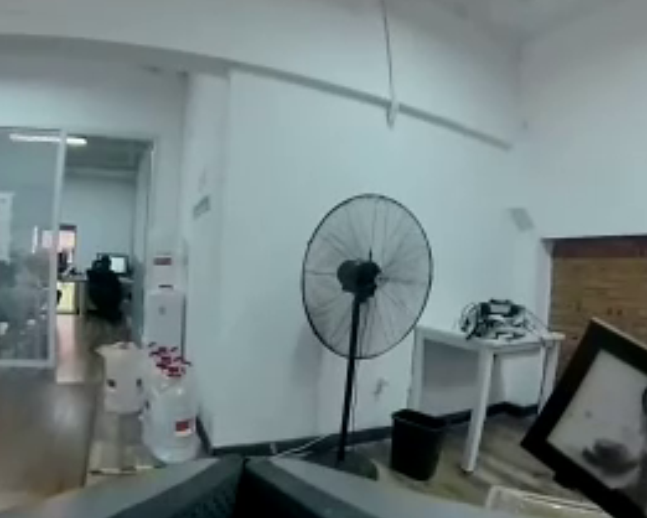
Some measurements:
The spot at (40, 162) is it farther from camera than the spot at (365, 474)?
Yes.

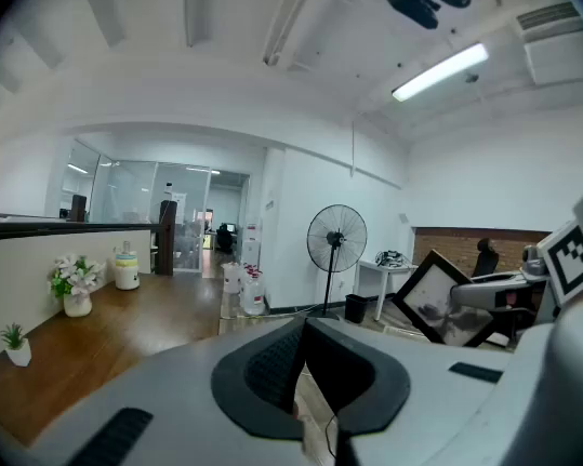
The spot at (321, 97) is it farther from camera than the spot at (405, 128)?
No.

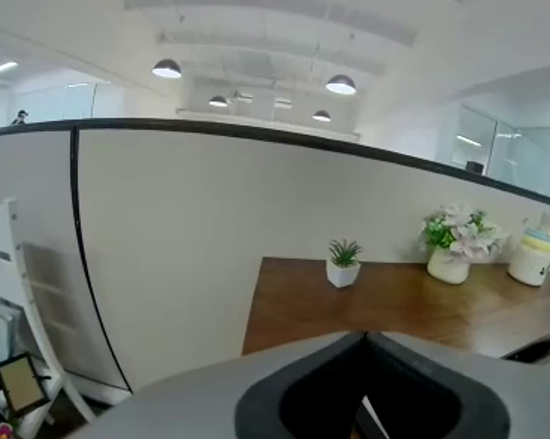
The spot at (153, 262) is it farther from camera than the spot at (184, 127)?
Yes.

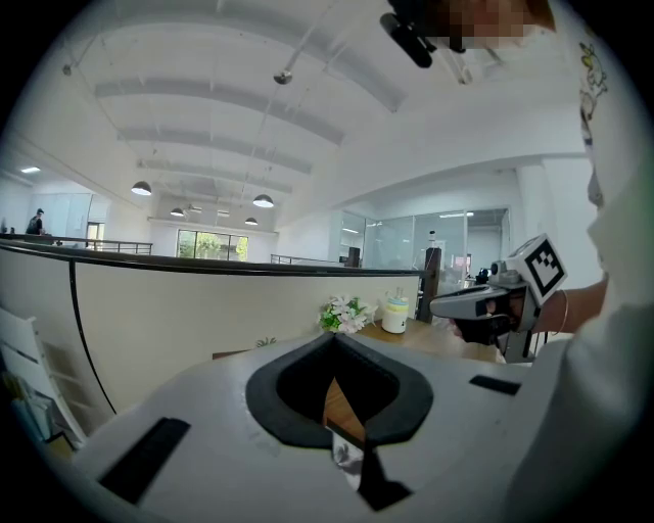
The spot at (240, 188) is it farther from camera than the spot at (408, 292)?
Yes.

